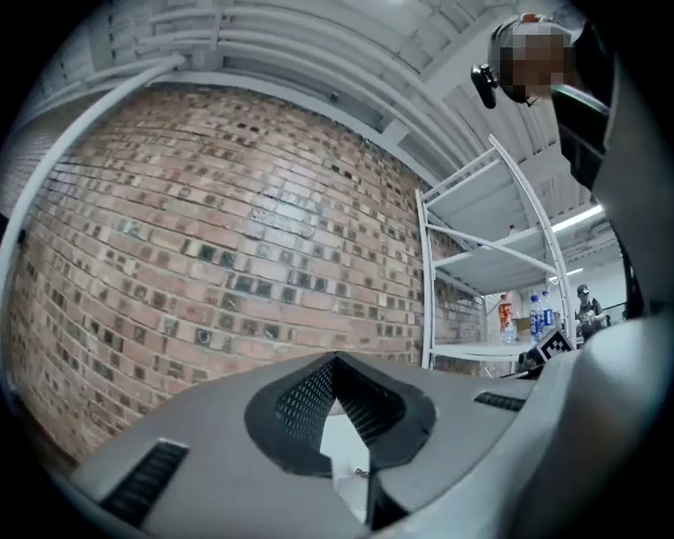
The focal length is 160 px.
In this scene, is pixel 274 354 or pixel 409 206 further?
pixel 409 206

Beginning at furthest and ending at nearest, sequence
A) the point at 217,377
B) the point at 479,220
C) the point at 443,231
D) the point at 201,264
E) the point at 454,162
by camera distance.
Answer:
the point at 454,162 > the point at 479,220 > the point at 443,231 > the point at 201,264 > the point at 217,377

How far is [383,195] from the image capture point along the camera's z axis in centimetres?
87.4

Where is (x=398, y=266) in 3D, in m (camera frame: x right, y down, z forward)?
(0.303, -0.004, 0.762)

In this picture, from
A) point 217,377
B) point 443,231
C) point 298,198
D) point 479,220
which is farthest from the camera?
point 479,220

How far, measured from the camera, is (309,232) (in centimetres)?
59.5

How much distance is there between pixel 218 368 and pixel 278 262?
0.378 m

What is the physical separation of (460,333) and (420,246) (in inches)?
27.30

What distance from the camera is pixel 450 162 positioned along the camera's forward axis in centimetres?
114.2

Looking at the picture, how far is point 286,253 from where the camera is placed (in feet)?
1.757

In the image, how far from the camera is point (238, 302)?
42.6 centimetres

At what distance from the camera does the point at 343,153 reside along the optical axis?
832 millimetres

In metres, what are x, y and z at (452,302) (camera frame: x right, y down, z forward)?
(0.781, 0.239, 0.935)

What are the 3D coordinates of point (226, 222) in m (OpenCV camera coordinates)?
(-0.374, -0.153, 0.466)

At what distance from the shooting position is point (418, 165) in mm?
1294

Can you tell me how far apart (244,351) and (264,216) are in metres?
0.452

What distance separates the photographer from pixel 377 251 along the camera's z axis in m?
0.726

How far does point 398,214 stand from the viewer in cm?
88.7

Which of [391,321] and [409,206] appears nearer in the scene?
[391,321]

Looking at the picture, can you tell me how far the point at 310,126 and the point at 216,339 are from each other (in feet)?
3.809

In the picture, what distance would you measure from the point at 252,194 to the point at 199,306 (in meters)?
0.431

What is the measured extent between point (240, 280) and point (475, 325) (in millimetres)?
1651

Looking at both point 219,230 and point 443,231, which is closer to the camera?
point 219,230
